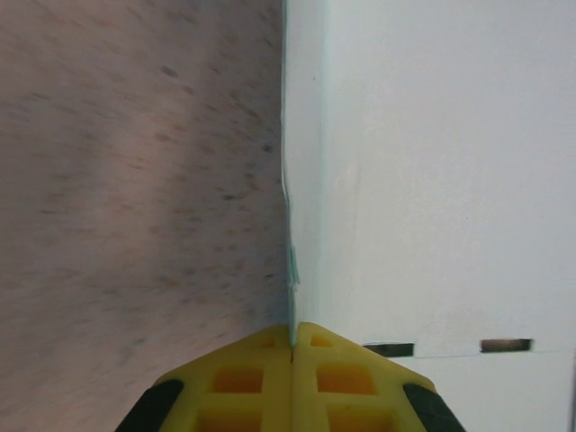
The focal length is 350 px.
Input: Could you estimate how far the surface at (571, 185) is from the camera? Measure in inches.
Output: 4.9
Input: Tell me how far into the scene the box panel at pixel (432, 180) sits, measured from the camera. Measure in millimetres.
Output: 127
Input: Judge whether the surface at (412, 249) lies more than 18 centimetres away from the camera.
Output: No
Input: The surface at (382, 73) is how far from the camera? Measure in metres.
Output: 0.126
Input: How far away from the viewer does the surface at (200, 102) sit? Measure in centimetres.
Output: 14.2
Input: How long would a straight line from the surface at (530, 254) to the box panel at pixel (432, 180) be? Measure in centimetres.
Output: 4.5
